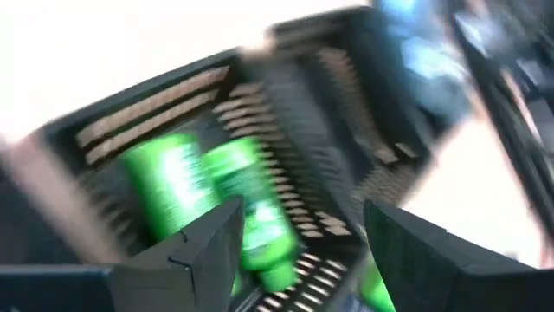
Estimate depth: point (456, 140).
394 mm from the camera.

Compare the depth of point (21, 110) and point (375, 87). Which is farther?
Point (375, 87), I'd say.

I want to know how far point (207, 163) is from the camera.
Depth: 174 mm.

